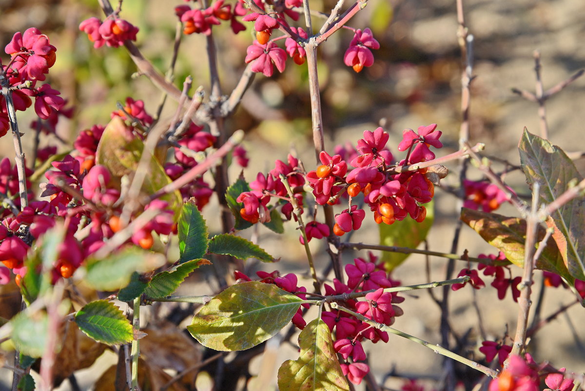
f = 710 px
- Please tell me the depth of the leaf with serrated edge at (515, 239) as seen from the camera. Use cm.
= 27.0
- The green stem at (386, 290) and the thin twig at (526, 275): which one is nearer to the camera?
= thin twig
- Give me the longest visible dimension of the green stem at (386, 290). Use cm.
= 6.0
